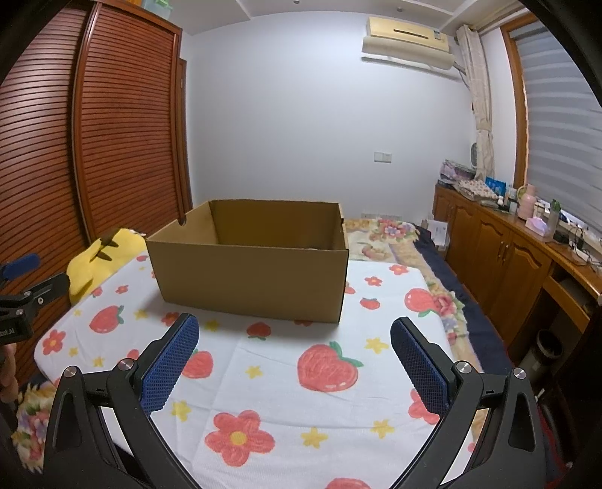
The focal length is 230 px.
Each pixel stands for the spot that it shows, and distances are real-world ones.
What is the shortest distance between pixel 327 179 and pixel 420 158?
0.951 meters

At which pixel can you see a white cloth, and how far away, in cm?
(286, 391), 22.8 cm

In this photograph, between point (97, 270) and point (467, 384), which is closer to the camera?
point (467, 384)

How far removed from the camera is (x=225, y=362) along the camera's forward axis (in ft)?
0.862

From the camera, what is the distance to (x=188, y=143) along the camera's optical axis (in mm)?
2084

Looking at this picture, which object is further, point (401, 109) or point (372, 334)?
point (401, 109)

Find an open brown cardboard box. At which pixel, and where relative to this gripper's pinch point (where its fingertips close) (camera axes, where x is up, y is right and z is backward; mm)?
[252,278], offset (-3, -58, -179)

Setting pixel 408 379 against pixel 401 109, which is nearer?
pixel 408 379

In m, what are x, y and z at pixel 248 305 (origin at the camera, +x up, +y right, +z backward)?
(-0.084, -0.070, -0.335)

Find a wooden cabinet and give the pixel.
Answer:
(504, 255)

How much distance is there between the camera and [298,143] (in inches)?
78.40

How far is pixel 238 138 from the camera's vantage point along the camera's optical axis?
202.8cm

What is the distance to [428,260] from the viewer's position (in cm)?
103.0

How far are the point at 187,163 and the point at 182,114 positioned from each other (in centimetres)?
52.1

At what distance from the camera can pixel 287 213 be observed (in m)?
0.504

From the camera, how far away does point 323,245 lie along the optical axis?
522 millimetres

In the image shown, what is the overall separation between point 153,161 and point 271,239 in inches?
37.67

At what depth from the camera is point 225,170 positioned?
2.188 metres

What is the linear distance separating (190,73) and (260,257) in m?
2.560

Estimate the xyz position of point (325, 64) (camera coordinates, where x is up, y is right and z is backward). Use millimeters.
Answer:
(1687, 277, -1603)

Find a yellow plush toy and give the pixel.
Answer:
[94, 259]
